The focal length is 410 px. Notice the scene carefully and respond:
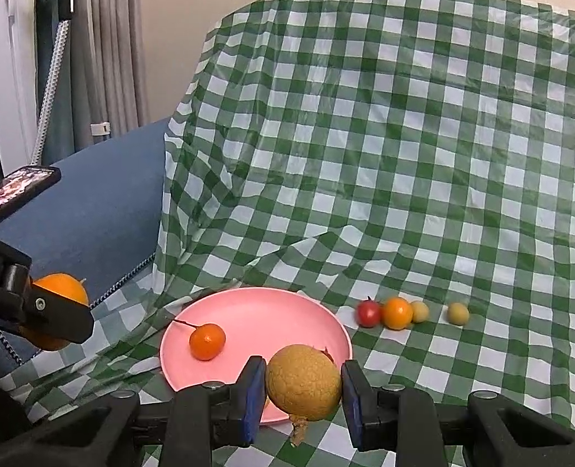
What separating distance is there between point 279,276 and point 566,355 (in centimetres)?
39.7

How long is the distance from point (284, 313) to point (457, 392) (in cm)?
21.9

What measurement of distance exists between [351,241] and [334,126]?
0.689 feet

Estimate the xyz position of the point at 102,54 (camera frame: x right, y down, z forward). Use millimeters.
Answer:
(-474, -468, 923)

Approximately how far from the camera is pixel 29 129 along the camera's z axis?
100.6cm

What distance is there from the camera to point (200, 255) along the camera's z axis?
0.583 m

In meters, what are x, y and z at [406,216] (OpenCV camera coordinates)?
(0.190, -0.028, 0.646)

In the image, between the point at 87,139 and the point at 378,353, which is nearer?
the point at 378,353

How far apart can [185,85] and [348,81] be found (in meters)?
0.558

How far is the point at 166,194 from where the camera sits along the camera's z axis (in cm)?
54.7

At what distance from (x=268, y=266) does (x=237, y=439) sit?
1.582ft

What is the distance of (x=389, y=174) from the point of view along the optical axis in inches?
26.21

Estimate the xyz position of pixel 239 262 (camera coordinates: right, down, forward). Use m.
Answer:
(-0.068, 0.041, 0.587)

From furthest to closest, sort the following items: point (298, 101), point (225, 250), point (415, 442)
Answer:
point (298, 101) → point (225, 250) → point (415, 442)

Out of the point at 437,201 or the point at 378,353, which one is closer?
the point at 378,353

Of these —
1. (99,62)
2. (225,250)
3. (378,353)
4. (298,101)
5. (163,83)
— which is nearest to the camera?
(378,353)

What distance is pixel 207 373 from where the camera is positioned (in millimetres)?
403

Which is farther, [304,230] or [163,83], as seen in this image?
[163,83]

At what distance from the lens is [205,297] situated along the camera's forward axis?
47.8 centimetres

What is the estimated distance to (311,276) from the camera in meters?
0.565

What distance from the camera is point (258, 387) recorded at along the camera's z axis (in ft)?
0.380

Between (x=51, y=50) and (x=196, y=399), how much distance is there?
1.036 m

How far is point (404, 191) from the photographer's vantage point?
65.3 cm
